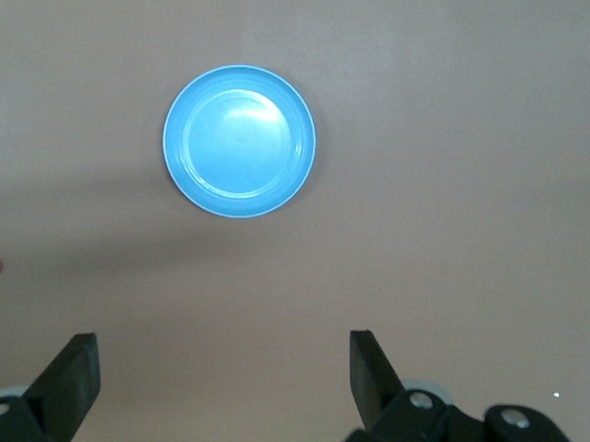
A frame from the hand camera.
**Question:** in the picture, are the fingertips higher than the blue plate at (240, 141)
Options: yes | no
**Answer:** no

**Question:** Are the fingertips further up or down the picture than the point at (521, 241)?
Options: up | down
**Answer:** down

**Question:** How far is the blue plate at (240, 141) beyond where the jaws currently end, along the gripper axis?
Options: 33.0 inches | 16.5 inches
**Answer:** 16.5 inches

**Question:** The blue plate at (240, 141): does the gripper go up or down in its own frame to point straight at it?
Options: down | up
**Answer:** up

